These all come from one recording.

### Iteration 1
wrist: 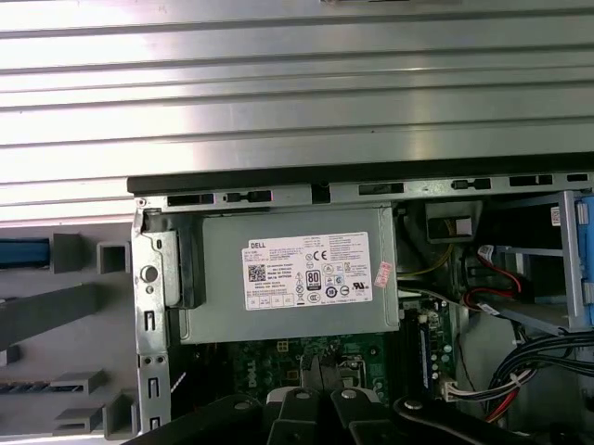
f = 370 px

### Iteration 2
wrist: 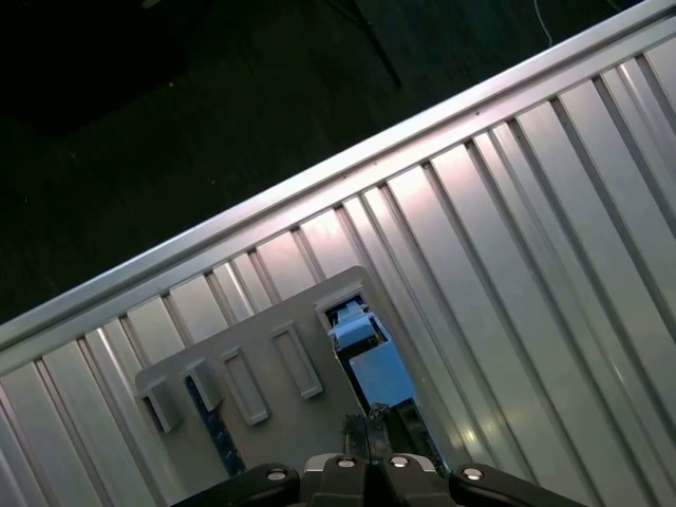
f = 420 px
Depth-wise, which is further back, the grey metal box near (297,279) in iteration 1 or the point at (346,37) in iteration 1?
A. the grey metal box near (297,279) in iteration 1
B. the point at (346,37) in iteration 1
B

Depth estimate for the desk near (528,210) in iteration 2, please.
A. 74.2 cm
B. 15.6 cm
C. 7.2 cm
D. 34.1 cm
D

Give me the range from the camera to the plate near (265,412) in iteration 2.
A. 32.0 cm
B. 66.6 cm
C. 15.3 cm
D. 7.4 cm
A

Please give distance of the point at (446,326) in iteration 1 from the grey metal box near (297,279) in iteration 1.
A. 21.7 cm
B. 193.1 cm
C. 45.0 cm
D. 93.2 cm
A

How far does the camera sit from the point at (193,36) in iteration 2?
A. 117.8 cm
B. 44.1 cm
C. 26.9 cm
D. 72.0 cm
A

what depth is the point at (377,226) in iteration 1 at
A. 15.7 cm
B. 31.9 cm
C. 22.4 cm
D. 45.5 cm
C

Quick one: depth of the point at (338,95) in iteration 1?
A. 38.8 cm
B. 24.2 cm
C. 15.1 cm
A

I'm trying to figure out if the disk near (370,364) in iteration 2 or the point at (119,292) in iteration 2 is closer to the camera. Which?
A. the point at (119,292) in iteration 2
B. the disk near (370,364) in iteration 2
B

